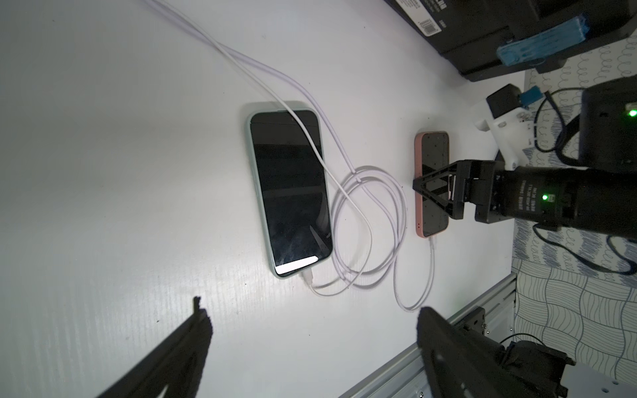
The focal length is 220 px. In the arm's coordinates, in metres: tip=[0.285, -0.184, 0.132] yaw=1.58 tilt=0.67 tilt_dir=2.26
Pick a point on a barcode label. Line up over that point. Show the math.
Barcode label: at (429, 24)
Where the gripper would land: (245, 246)
Error right in the image ~ 0.222 m
Error up in the image ~ 0.232 m
Image right, in the arm's axes = (cos(yaw), sin(yaw)) = (cos(1.58), sin(1.58)) = (-0.009, 1.000)
Image up, in the arm's axes = (-sin(yaw), cos(yaw)) = (-1.000, -0.009)
Move = error right * image right + error up * image up = 0.222 * (-0.009, 1.000) + 0.232 * (-1.000, -0.009) = (-0.234, 0.220) m
Goal = tip + move = (0.285, -0.184) + (-0.234, 0.220) = (0.051, 0.036) m
Length of the move = sqrt((-0.234)**2 + 0.220**2) = 0.321 m
Lined up to begin with (within 0.02 m)? 0.321 >= 0.02, so no
